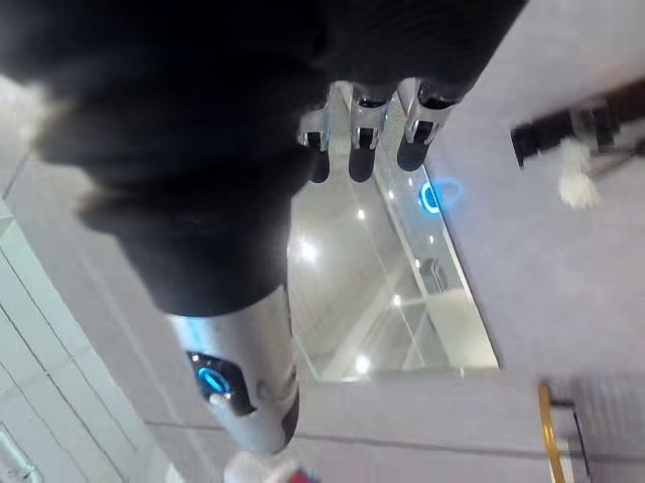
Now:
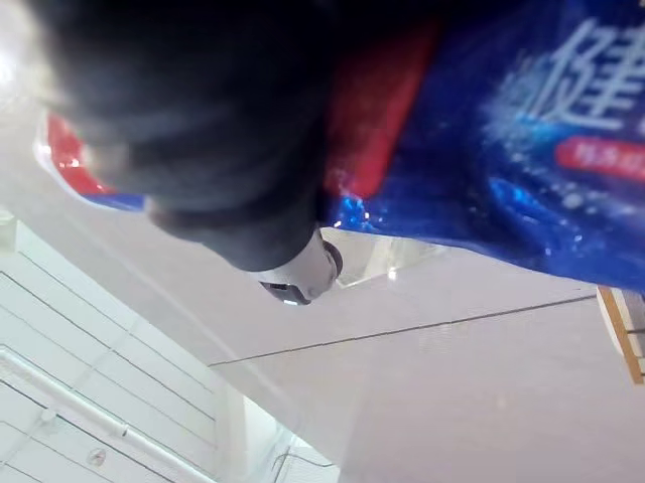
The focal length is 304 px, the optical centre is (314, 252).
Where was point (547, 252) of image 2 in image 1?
moved
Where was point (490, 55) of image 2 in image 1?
moved
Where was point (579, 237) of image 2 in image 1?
out of view
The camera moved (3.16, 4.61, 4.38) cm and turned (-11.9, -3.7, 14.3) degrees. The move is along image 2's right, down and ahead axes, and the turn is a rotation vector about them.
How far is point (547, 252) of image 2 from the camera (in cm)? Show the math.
Match in image 1: it moved, so can't triangulate
Estimated depth ≈ 6.1 cm
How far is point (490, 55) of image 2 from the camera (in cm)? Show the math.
Match in image 1: it moved, so can't triangulate
Estimated depth ≈ 5.4 cm
